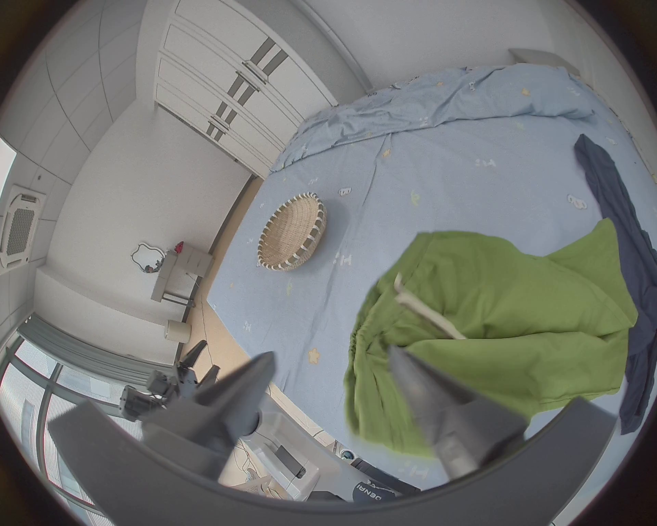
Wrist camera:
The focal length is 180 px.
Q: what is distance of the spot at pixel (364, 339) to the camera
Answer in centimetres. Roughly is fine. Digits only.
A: 29
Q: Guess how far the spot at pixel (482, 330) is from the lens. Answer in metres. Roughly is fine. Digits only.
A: 0.20
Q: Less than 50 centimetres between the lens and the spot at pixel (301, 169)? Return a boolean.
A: false
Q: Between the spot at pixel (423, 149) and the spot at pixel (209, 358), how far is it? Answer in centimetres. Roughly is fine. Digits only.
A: 273
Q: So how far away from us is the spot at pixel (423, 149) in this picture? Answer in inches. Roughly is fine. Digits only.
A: 17
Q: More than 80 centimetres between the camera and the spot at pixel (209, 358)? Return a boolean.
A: true
